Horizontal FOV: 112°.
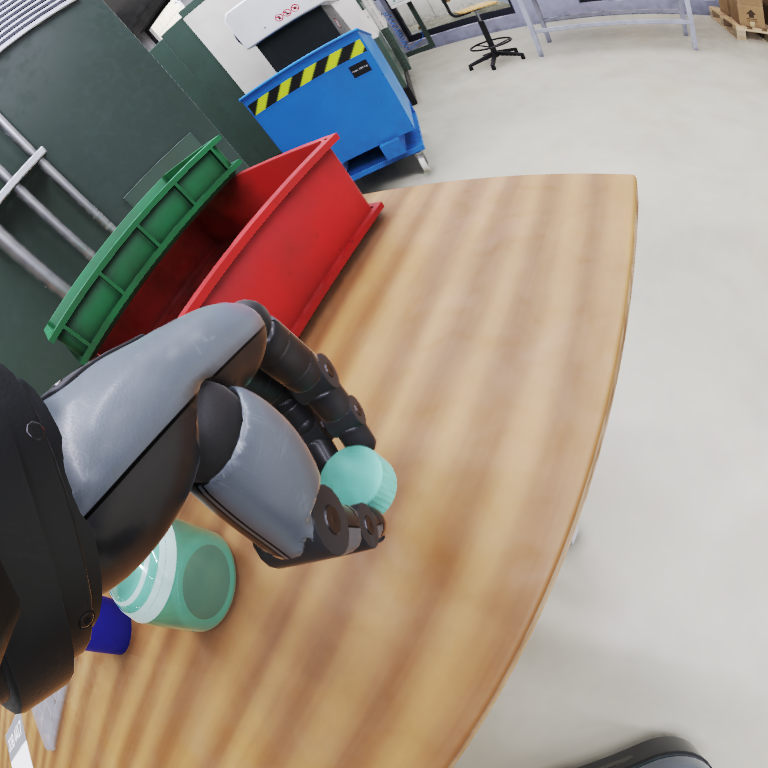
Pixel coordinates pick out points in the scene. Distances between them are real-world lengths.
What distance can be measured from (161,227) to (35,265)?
1.358 feet

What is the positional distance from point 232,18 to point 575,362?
2672 mm

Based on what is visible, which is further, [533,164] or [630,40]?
[630,40]

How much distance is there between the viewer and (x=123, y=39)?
51.4 centimetres

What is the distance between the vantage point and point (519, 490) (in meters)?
0.197

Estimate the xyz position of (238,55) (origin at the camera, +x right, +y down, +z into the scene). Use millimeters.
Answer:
(-1252, -2826, 2389)

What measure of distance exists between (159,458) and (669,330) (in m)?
1.276

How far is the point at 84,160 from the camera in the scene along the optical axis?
1.864 feet

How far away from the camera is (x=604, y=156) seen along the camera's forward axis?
146.0 centimetres

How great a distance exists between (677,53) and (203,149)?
372.2 cm

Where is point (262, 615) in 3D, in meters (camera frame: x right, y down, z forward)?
(-0.083, 0.158, 0.227)

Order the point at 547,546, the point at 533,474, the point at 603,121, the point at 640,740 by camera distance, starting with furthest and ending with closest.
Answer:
the point at 603,121
the point at 640,740
the point at 533,474
the point at 547,546

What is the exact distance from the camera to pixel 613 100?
1679mm

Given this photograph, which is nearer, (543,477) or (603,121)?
(543,477)

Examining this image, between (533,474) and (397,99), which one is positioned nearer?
(533,474)

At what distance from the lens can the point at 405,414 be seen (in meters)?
0.259

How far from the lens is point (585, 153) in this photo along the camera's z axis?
5.026ft

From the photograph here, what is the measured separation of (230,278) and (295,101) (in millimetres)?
2004

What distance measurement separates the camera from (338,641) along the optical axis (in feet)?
0.644

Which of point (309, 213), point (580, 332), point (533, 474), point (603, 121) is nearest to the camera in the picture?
point (533, 474)

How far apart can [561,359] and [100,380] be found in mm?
230

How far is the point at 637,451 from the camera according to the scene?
2.812ft

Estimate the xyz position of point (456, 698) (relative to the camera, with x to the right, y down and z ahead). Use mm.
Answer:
(36, 158, 151)
